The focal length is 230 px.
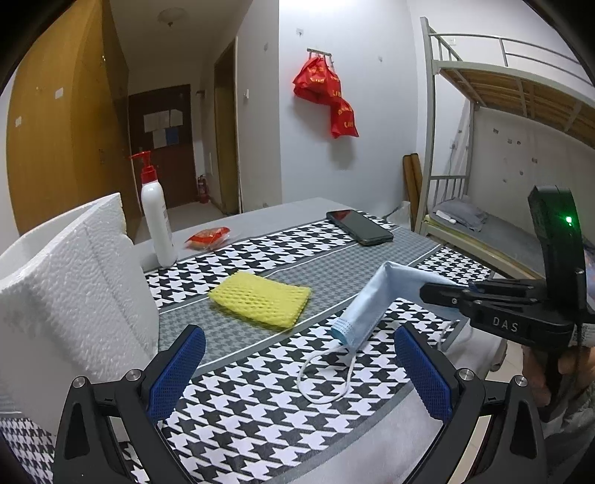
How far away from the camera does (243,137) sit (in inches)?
67.57

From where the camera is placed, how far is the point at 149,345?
0.18 m

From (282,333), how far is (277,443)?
0.396 ft

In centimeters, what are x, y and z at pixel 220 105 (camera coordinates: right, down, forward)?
(-92.3, -180.4, 213.6)

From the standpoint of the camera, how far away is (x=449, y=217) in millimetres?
1260

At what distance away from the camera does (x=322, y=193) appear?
5.288ft

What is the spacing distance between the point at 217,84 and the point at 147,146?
1596 mm

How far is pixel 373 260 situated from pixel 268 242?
0.19 m

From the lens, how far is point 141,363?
14.2cm

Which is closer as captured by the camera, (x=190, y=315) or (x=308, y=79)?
(x=190, y=315)

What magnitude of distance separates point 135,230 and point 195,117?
2010 mm

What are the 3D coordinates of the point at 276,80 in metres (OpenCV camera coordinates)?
(-0.137, -1.091, 1.081)

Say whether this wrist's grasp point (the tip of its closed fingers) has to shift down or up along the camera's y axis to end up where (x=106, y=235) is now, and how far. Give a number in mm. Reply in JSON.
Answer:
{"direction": "up", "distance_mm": 54}

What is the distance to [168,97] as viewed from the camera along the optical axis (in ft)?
8.11

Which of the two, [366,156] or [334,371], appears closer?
[334,371]

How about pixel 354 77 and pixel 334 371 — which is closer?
pixel 334 371

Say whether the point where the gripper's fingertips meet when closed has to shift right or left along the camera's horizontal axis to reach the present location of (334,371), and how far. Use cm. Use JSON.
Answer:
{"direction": "right", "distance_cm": 3.3}

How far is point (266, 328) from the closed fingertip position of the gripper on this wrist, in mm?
124

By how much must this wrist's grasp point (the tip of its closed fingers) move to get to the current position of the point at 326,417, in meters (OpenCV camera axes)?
(0.022, 0.093, 0.021)

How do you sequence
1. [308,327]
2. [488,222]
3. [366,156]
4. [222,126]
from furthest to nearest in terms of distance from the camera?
1. [222,126]
2. [366,156]
3. [488,222]
4. [308,327]

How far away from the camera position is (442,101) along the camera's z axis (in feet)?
4.92

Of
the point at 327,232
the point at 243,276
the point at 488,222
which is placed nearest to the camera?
the point at 243,276

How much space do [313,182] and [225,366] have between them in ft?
4.87

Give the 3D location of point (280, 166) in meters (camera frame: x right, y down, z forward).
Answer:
(-0.120, -0.579, 1.358)

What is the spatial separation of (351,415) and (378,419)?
0.94 inches

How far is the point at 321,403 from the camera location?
0.16 meters

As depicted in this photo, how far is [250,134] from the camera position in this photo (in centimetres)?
158.0
